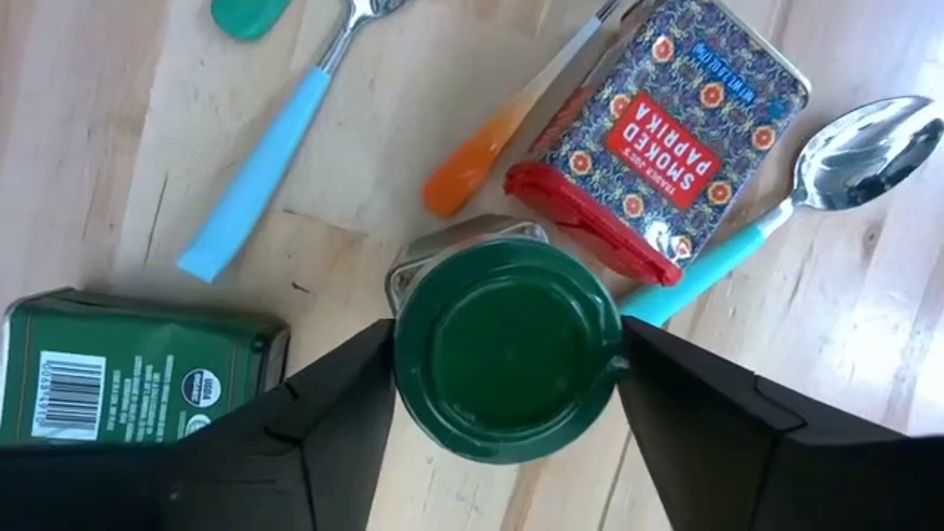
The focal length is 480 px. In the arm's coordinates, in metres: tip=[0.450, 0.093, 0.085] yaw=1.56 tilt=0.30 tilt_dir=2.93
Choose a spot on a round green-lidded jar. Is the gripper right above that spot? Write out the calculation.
Round green-lidded jar: pixel (509, 332)
Where the gripper would land: (517, 345)
Gap right in the picture ≈ -0.005 m
Gap up in the picture ≈ 0.007 m
Picture right, in the arm's axes = (cos(yaw), sin(yaw)) = (cos(1.56), sin(1.56)) = (0.011, 1.000)
Picture up, in the arm's axes = (-sin(yaw), cos(yaw)) = (-1.000, 0.011)
Move = gap right × picture right + gap up × picture up = -0.005 × (0.011, 1.000) + 0.007 × (-1.000, 0.011) = (-0.007, -0.005) m
Target = tip + move = (0.450, 0.093) + (-0.007, -0.005) = (0.443, 0.088) m
Length of the move = √((-0.007)² + (-0.005)²) = 0.009 m
Lined up (within 0.02 m)? 0.009 < 0.02, so yes
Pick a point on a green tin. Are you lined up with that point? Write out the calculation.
Green tin: pixel (126, 370)
Where the gripper would land: (517, 345)
Gap right in the picture ≈ -0.122 m
Gap up in the picture ≈ -0.020 m
Picture right, in the arm's axes = (cos(yaw), sin(yaw)) = (cos(1.56), sin(1.56)) = (0.011, 1.000)
Picture up, in the arm's axes = (-sin(yaw), cos(yaw)) = (-1.000, 0.011)
Move = gap right × picture right + gap up × picture up = -0.122 × (0.011, 1.000) + (-0.020) × (-1.000, 0.011) = (0.019, -0.122) m
Target = tip + move = (0.450, 0.093) + (0.019, -0.122) = (0.469, -0.029) m
Length of the move = √(0.019² + (-0.122)²) = 0.123 m
Lined up (within 0.02 m)? 0.123 ≥ 0.02, so no
